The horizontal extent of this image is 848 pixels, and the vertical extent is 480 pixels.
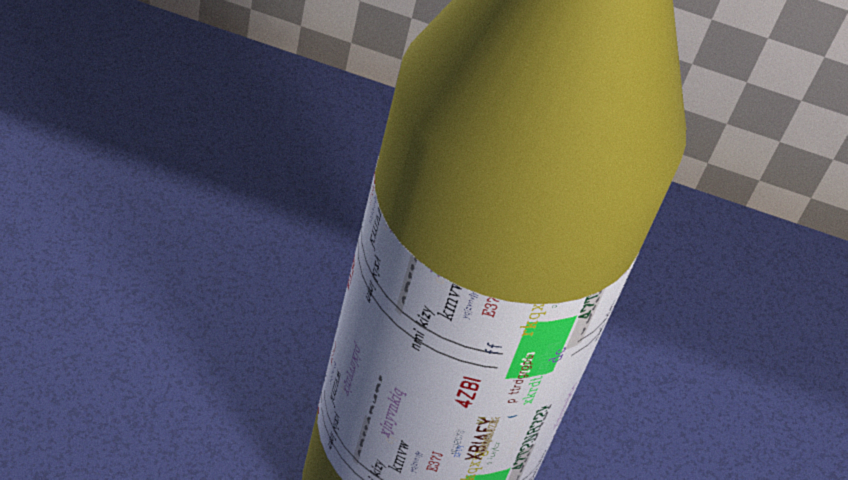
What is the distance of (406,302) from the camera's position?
0.373m

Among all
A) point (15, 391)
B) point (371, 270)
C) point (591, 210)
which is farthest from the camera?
point (15, 391)

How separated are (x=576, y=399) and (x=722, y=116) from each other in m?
0.173

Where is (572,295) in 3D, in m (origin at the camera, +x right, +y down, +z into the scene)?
(0.038, 0.014, 0.360)

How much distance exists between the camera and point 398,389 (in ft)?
1.299

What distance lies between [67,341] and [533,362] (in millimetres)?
204

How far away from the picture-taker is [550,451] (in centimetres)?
51.5

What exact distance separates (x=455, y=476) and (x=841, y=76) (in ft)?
0.950

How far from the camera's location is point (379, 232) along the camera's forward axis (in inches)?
14.70

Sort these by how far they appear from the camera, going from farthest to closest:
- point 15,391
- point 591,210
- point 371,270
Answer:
point 15,391 → point 371,270 → point 591,210

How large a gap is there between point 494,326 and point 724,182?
1.061 feet

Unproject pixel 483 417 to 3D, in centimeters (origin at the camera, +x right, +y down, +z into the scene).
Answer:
(1.7, 5.0, 39.5)

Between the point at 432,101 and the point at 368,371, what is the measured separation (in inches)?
3.89

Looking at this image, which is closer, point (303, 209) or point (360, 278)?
point (360, 278)

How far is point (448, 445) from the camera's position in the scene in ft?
1.329

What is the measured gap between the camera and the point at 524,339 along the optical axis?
1.212ft

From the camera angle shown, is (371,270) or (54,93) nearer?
(371,270)

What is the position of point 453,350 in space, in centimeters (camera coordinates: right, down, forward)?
(0.8, 3.0, 37.5)

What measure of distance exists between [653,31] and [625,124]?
0.023 m

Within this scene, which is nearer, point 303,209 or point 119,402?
point 119,402

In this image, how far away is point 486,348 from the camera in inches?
14.63

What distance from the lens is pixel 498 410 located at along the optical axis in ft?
1.290

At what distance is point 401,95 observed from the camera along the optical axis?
1.141ft
